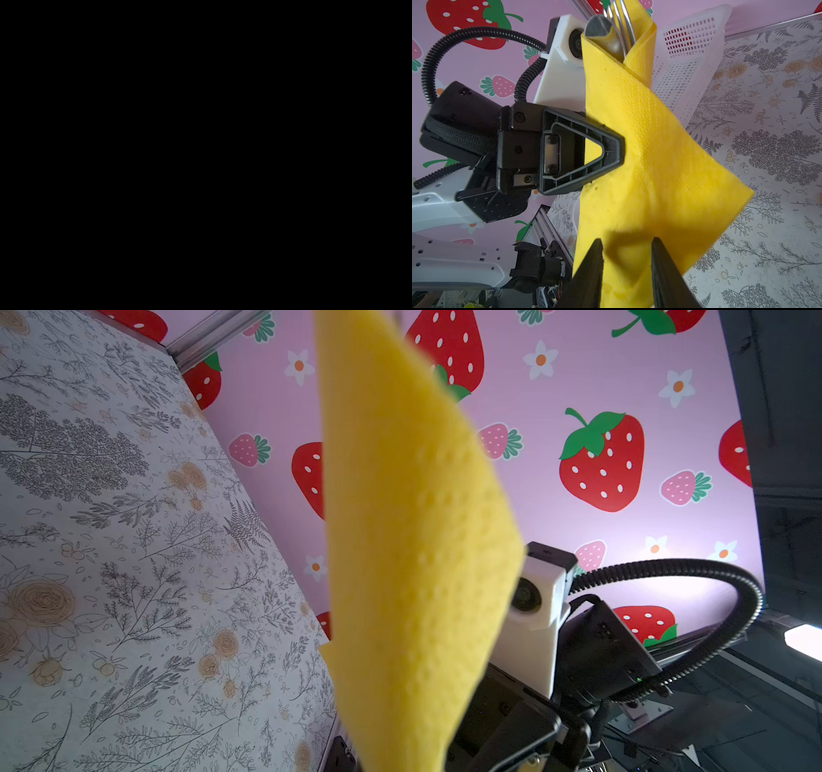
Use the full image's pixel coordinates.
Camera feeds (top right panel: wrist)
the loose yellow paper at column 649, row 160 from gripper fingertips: 48 mm
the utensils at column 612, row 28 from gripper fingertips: 121 mm
